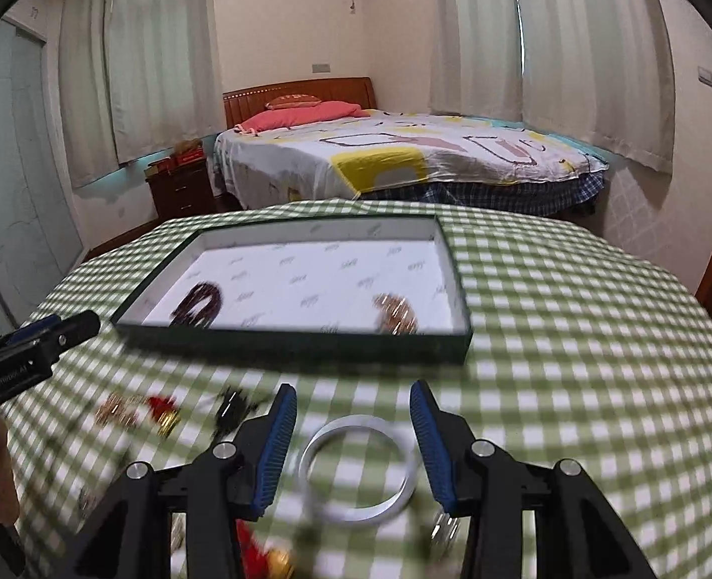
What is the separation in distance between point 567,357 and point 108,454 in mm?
377

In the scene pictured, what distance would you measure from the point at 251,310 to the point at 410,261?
0.578 feet

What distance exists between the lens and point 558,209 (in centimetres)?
100.8

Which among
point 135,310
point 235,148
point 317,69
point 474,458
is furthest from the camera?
point 317,69

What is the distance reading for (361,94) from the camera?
2.487m

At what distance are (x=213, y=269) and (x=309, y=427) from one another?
0.263 m

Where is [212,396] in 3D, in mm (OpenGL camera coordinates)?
(-108, -78, -202)

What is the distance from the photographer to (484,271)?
0.317m

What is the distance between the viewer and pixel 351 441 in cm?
17.0

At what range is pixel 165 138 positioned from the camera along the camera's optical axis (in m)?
1.828

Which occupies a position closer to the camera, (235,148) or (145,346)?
(145,346)

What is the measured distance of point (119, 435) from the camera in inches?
6.56

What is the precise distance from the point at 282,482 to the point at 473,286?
0.803 feet

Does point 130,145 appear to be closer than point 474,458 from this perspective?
No

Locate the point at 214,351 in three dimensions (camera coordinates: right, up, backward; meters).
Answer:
(-0.117, -0.050, -0.231)

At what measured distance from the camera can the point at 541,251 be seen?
347 mm

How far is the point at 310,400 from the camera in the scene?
0.648ft
